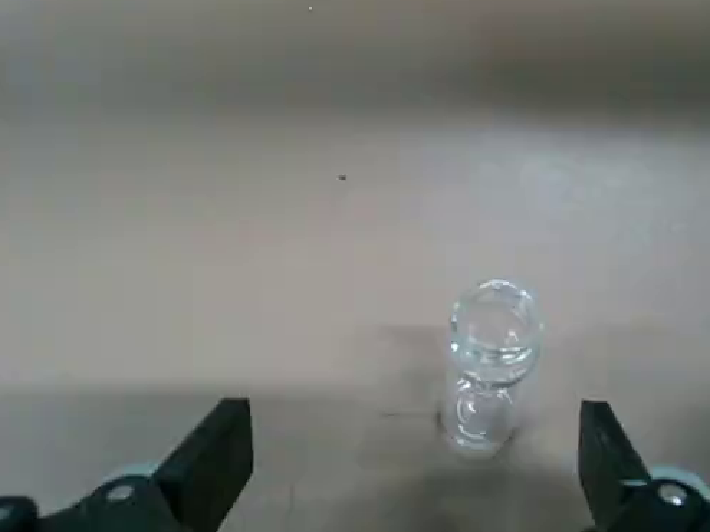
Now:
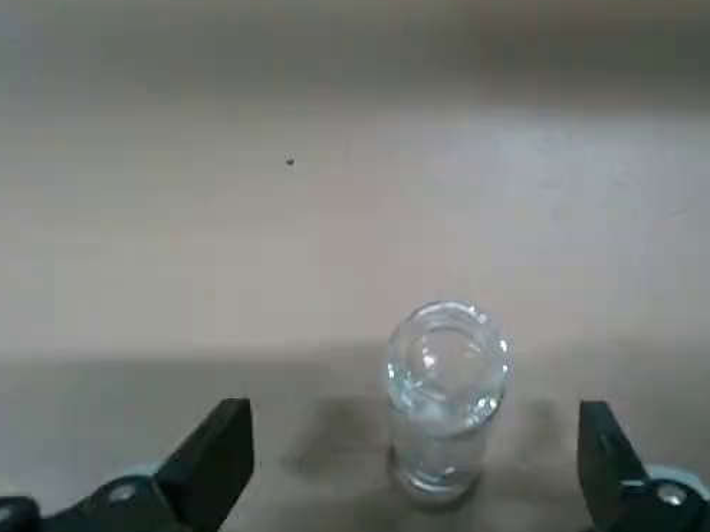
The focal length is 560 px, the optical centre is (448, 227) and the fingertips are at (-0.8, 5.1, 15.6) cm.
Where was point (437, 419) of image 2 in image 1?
[487, 368]
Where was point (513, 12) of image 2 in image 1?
[529, 41]
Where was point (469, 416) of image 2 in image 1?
[512, 367]
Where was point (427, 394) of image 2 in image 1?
[480, 346]
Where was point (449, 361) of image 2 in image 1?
[495, 324]
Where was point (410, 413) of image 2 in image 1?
[465, 363]
